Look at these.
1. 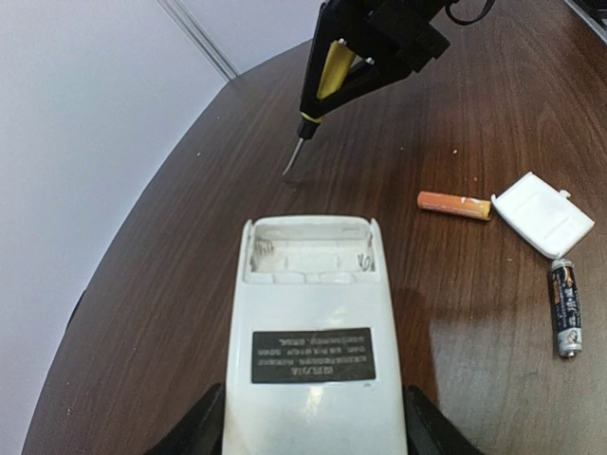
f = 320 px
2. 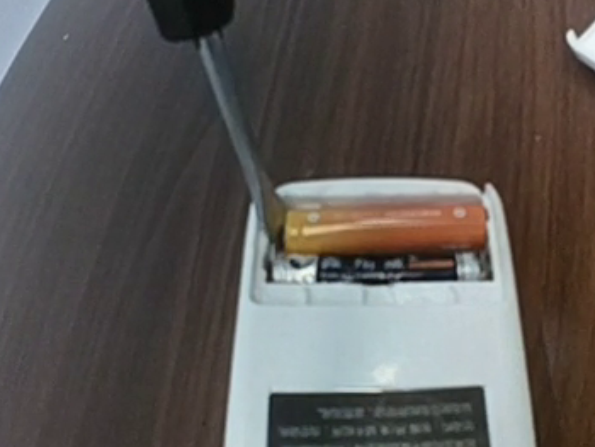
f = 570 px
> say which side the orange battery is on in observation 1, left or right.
Right.
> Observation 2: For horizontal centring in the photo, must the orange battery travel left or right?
Left.
